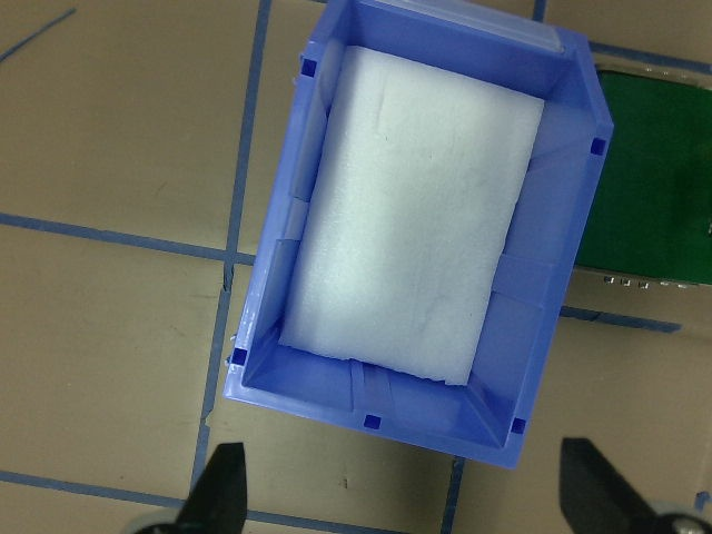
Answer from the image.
The z-distance from the camera to pixel x=77, y=454 is 48 cm.
Pixel x=574, y=326 is farther from the camera than pixel x=590, y=516 by 35 cm.
The camera depth at pixel x=646, y=168 is 40 cm.
Pixel x=454, y=478 and pixel x=646, y=168 are 32 cm apart.
From the viewpoint of this photo, pixel x=454, y=478 is 49 cm away.
